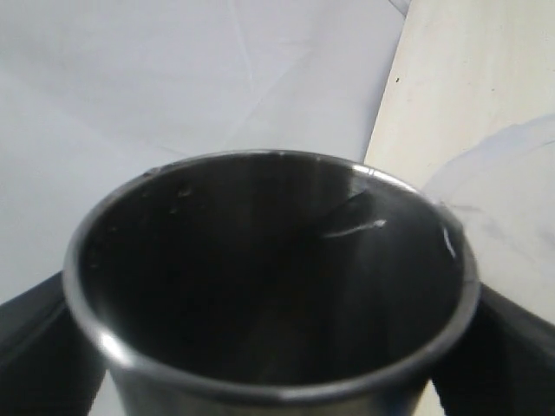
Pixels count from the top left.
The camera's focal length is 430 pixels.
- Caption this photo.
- Close-up of a dark round object with a shiny rim
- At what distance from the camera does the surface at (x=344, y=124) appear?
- 54.6 cm.
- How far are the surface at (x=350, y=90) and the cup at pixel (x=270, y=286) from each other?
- 46.2 cm.
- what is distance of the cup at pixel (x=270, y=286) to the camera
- 14.3 cm.
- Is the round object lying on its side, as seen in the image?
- No, it appears upright in the image, with its rim at the top.
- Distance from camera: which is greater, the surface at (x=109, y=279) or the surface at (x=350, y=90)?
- The surface at (x=350, y=90).
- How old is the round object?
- Can't tell from the photo.
